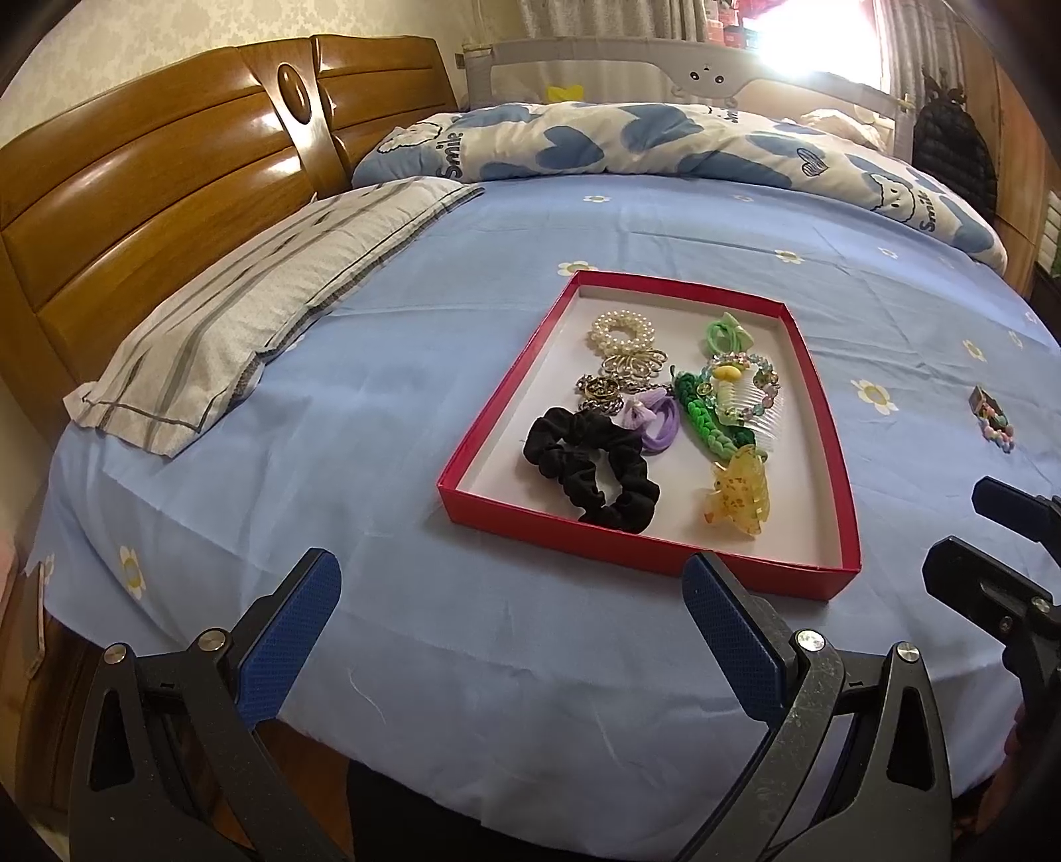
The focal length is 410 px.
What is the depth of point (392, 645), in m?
0.169
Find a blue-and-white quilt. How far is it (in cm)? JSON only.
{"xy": [506, 142], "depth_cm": 74.5}
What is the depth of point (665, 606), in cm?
16.6
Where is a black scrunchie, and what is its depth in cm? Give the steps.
Location: (587, 429)
Edge pixels: (525, 446), (658, 488)
Apparent size = sqrt((658 - 525)^2 + (488 - 446)^2) = 139 px
Actual size ≈ 7.5 cm
Depth = focal length * actual size / apparent size = 410 * 7.5 / 139 = 22.1 cm
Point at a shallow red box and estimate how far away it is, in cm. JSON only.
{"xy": [815, 432], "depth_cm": 21.8}
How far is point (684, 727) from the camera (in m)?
0.126
